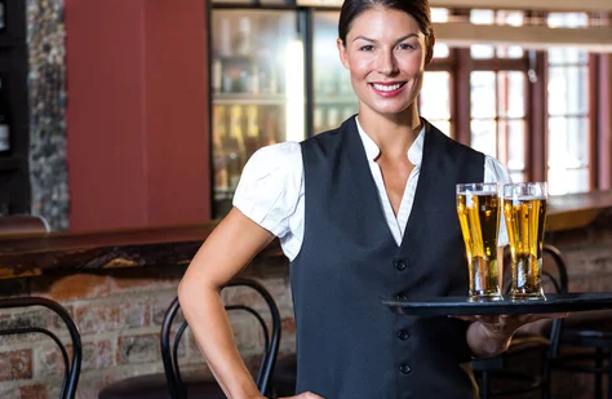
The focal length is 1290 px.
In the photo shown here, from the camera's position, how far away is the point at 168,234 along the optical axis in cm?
355

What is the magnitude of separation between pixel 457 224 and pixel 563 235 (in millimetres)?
2578

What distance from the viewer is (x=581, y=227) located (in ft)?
14.2

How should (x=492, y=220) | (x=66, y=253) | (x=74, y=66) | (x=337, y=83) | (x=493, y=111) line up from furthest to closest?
(x=493, y=111) > (x=337, y=83) > (x=74, y=66) > (x=66, y=253) > (x=492, y=220)

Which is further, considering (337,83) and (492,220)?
(337,83)

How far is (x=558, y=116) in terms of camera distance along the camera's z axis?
26.8 feet

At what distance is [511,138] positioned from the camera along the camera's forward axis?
8.01m

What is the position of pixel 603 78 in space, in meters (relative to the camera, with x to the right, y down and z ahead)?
(1.86, -0.76, 8.05)

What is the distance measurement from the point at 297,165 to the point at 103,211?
356 cm

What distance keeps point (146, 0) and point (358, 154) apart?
11.4 ft

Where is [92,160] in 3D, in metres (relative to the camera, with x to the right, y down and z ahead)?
(-0.87, -0.16, 5.27)

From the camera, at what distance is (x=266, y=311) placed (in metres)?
3.59

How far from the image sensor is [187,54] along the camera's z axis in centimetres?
531

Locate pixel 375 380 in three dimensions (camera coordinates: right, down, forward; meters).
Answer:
(0.10, 0.25, 1.77)

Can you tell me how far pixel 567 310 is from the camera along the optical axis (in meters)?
1.62

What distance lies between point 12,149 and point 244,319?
213 centimetres

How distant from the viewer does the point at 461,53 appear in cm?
760

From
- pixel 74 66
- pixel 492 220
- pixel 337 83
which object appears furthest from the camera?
pixel 337 83

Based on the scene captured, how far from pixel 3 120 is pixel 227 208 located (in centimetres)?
118

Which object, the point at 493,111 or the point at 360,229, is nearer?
the point at 360,229

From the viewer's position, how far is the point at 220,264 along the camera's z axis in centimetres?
178

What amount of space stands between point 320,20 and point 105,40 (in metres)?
1.25

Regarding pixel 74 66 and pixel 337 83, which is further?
pixel 337 83
